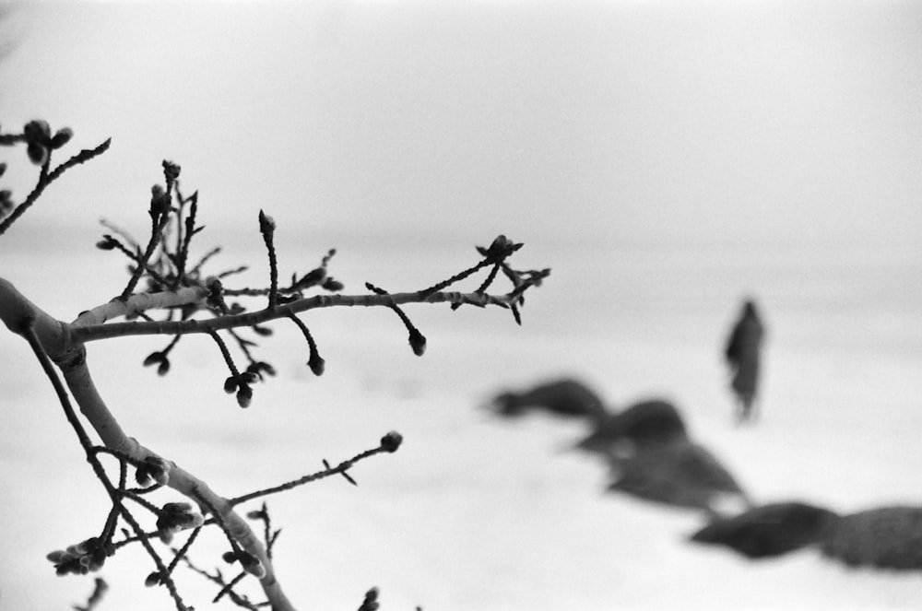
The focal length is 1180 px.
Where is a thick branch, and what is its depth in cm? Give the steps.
Pixel: (279, 313)
Edges: (73, 332), (512, 299)
Apparent size = √((512 - 73)² + (332 - 299)²) = 440 px
Real size ≈ 31.6 cm
Depth = focal length × real size / apparent size = 1180 × 31.6 / 440 = 84.7 cm
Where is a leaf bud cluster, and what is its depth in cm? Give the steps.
Pixel: (80, 557)
Edges: (54, 564), (112, 549)
Apparent size = √((112 - 54)² + (564 - 549)²) = 60 px
Real size ≈ 4.1 cm
Depth = focal length × real size / apparent size = 1180 × 4.1 / 60 = 80.6 cm
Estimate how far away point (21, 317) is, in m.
0.804
